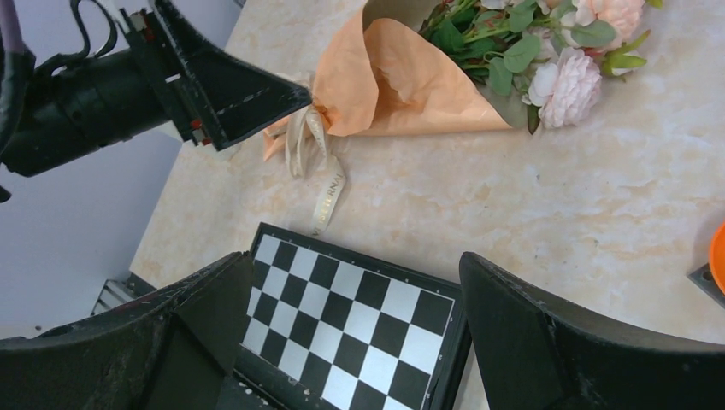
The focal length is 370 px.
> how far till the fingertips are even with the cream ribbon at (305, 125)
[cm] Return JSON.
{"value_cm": 35.4}
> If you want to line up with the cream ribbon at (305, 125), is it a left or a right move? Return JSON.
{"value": "left"}
